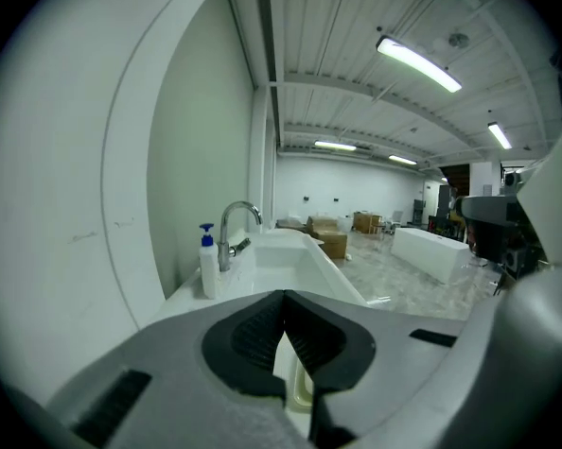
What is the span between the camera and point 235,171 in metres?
1.24

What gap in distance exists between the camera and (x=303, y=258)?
0.82 metres

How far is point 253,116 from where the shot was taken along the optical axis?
1.61m

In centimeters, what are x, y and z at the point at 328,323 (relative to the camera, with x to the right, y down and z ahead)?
(2.5, 5.1, 6.3)

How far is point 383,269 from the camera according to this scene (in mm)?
2108

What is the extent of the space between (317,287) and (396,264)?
2.69m

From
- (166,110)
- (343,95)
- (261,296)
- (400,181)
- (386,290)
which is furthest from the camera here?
(400,181)

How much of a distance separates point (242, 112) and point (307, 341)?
5.748 feet

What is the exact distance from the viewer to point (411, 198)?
15.438ft

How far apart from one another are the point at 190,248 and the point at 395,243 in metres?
3.52

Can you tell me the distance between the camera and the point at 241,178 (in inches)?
58.18

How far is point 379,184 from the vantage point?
15.521 feet

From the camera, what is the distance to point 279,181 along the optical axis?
195.31 inches

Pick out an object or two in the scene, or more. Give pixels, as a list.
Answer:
- dish [304,392]

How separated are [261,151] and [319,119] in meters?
2.21

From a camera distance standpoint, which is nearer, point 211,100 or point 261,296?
point 261,296

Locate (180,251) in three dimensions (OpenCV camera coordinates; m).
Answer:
(-0.424, 0.118, 0.526)

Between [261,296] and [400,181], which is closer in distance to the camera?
[261,296]
